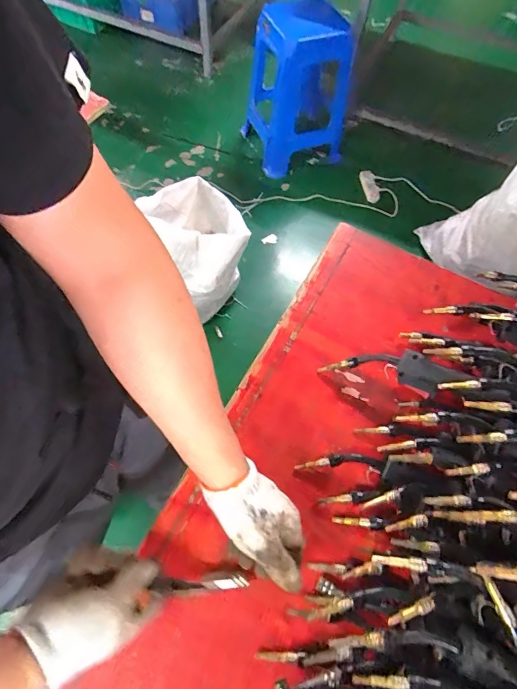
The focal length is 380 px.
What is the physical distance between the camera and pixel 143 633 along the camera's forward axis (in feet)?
1.479

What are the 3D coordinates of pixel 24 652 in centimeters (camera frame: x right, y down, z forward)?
(-20.6, 27.1, 33.8)

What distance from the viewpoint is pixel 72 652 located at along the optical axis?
1.156ft

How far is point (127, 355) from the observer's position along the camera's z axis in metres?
0.339

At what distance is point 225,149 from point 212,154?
11.1cm

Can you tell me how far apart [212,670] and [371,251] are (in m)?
0.659

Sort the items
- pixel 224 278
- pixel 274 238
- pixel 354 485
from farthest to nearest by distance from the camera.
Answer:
pixel 274 238
pixel 224 278
pixel 354 485

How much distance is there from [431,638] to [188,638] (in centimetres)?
27.1

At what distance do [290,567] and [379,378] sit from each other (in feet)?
1.031

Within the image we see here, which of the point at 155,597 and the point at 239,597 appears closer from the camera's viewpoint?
the point at 155,597

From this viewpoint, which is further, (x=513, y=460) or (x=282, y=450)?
(x=282, y=450)

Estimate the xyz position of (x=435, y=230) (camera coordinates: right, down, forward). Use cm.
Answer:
(73.6, -47.3, 159.8)

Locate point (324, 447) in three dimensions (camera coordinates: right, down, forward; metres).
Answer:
(0.095, 0.148, 0.556)

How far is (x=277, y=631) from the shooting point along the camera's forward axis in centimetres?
45.6

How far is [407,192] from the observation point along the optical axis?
1.806 meters

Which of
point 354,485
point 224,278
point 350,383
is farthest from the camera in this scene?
point 224,278

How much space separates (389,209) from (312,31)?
0.764 metres

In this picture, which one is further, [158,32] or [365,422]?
[158,32]

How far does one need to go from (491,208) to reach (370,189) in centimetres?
62.1

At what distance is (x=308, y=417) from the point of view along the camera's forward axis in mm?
577

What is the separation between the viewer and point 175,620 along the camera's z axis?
0.460m

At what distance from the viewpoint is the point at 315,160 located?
74.79 inches

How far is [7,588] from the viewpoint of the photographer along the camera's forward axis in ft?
1.471
